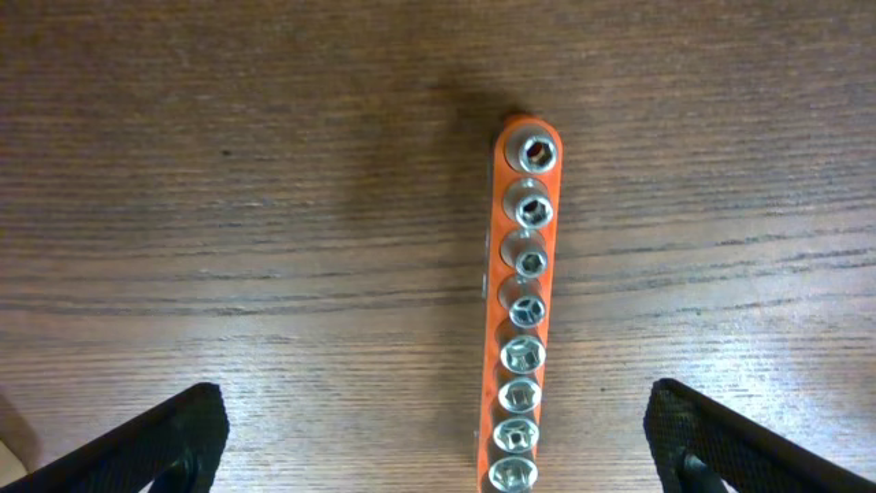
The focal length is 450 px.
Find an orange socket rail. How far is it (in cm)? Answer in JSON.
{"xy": [527, 151], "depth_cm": 10.2}
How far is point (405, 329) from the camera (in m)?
0.135
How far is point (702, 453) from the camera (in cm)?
7.6
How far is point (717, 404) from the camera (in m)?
0.077
